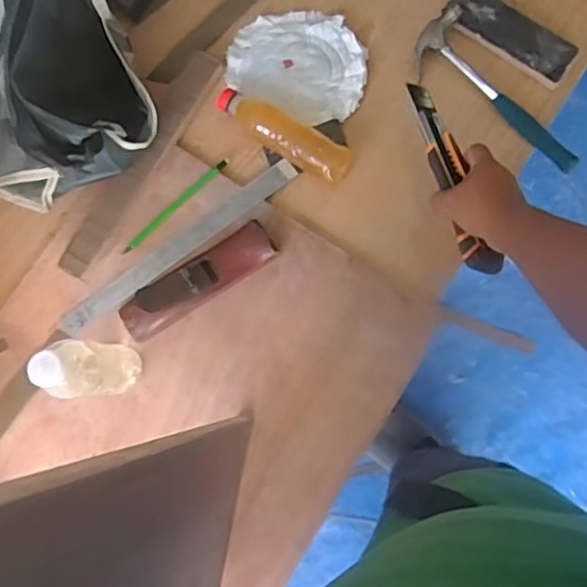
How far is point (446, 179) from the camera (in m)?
0.689
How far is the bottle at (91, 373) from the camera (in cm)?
65.3
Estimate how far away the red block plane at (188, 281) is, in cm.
73.9
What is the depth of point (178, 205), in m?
0.780
